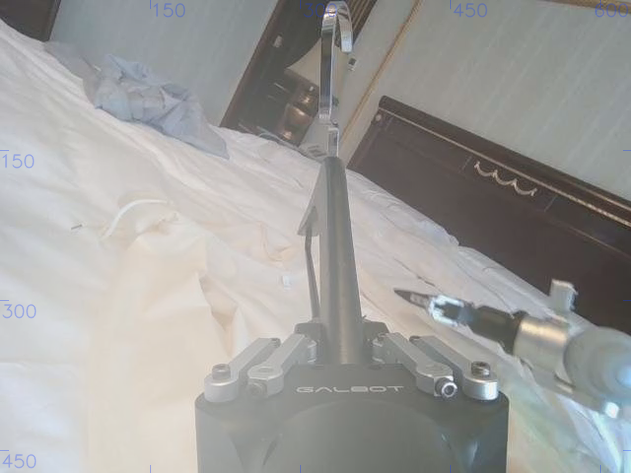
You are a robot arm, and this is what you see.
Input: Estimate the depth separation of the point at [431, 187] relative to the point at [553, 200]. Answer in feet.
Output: Approximately 1.4 feet.
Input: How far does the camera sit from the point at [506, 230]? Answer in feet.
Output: Approximately 6.4 feet.
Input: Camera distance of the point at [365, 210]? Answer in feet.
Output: I'd estimate 4.3 feet.
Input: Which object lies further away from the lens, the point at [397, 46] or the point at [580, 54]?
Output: The point at [397, 46], it's more distant.
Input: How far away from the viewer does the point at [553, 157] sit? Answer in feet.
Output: 6.2 feet.
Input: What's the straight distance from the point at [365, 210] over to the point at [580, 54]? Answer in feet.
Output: That's roughly 5.0 feet.
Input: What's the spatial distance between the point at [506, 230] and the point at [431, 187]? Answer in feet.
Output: About 1.6 feet.
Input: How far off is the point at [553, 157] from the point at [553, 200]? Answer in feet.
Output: Somewhere around 0.8 feet.
